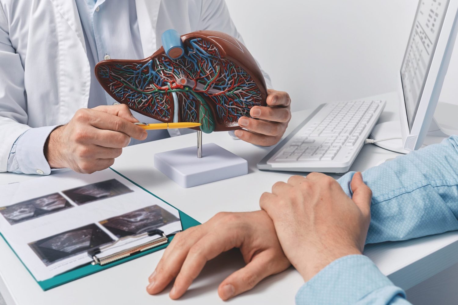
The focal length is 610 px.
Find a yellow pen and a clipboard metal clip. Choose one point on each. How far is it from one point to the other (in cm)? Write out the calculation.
Yellow pen: at (167, 125), depth ≈ 77.4 cm
Clipboard metal clip: at (129, 250), depth ≈ 61.2 cm
Gap across the image ≈ 13.4 cm
Depth gap = 77.4 − 61.2 = 16.2 cm
Straight-line distance = √(gap across the image² + depth gap²) = √(13.4² + 16.2²) = 21.0 cm
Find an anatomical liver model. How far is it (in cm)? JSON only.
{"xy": [188, 80], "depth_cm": 78.0}
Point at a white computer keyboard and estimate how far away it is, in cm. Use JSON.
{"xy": [326, 138], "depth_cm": 87.3}
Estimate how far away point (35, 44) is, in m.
0.991
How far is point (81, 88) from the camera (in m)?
1.023
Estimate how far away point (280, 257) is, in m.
0.591
